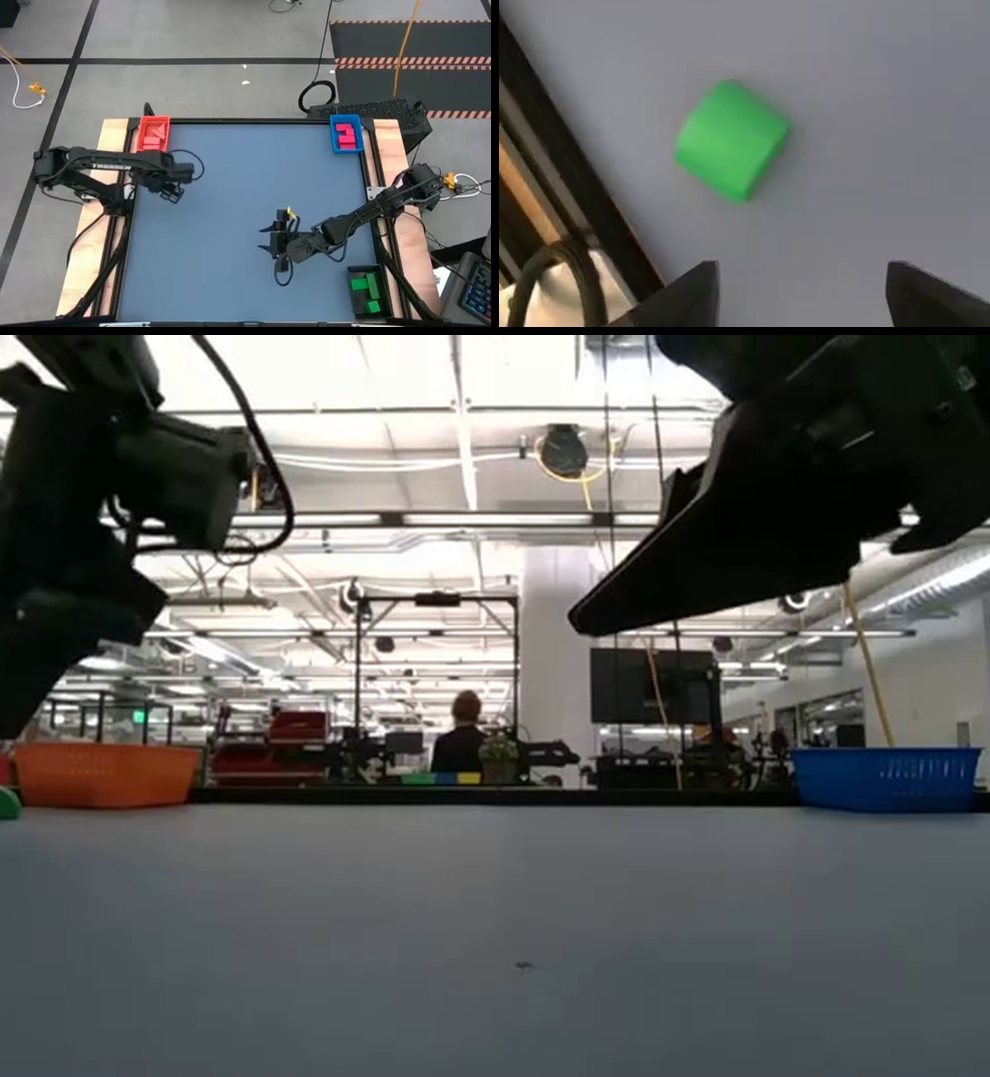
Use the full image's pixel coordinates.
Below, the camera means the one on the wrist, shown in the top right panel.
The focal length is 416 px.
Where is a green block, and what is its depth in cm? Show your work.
Location: (730, 138)
Opposite edges: (702, 182), (757, 95)
Apparent size = sqrt((757 - 702)**2 + (182 - 95)**2) = 103 px
Real size ~ 3.9 cm
Depth = focal length * real size / apparent size = 416 * 3.9 / 103 = 15.8 cm
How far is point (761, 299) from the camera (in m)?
0.19
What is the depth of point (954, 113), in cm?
13.8
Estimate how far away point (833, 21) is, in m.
0.14
